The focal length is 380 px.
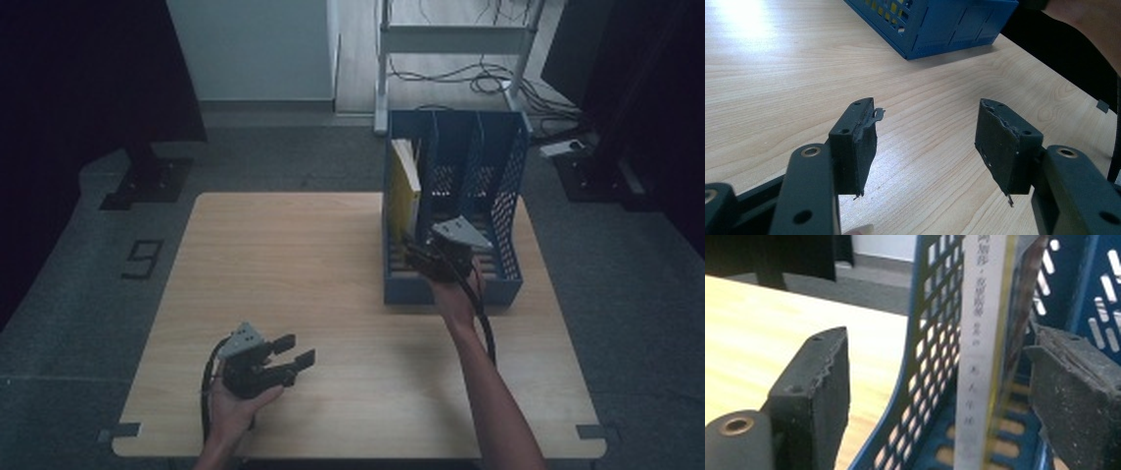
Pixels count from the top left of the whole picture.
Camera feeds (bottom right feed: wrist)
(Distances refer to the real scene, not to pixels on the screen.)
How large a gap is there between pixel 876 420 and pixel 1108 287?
0.211m

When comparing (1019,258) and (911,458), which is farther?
(911,458)

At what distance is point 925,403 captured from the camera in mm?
269

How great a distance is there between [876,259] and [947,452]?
1823mm

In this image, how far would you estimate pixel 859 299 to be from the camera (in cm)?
180.4

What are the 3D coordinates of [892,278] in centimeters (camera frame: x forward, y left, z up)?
(195.8, 10.8, 38.7)

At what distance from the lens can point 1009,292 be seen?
165 mm

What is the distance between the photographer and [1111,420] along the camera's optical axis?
7.1cm

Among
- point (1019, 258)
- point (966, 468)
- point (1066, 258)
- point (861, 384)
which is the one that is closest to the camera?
point (1019, 258)

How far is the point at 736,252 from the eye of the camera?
1551mm

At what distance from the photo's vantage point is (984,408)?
6.79 inches

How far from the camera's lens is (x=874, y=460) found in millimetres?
198

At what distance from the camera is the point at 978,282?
0.136 meters

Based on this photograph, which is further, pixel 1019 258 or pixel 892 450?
pixel 892 450

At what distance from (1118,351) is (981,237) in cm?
23.2

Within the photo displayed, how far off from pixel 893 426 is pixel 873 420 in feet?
0.363

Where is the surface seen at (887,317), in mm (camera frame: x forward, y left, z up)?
(457, 31, 43)
